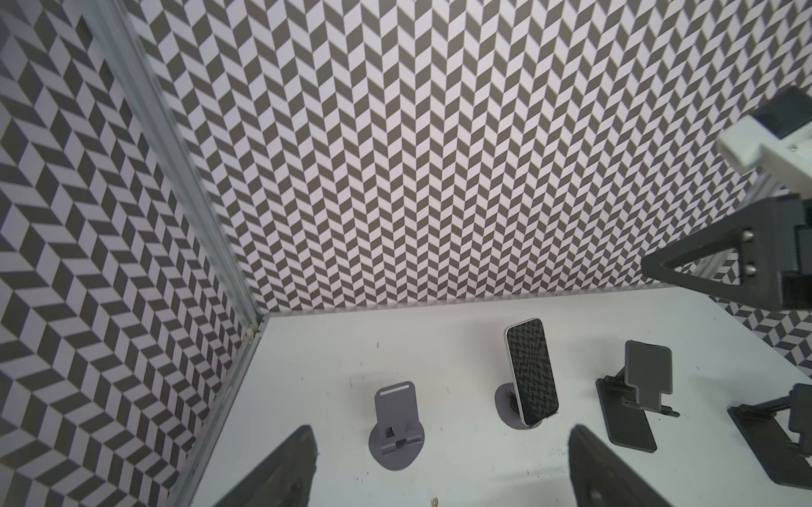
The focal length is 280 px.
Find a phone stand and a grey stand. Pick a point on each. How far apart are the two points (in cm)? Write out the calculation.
Phone stand: pixel (641, 389), depth: about 43.5 cm
Grey stand: pixel (399, 435), depth: about 43.6 cm
Gap in the image plane: about 37.6 cm
Depth gap = 43.6 - 43.5 = 0.1 cm
Distance = sqrt(gap in the image plane^2 + depth gap^2) = sqrt(37.6^2 + 0.1^2) = 37.6 cm
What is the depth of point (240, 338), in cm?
63.5
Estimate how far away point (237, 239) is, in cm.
56.4
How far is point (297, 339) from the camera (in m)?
0.590
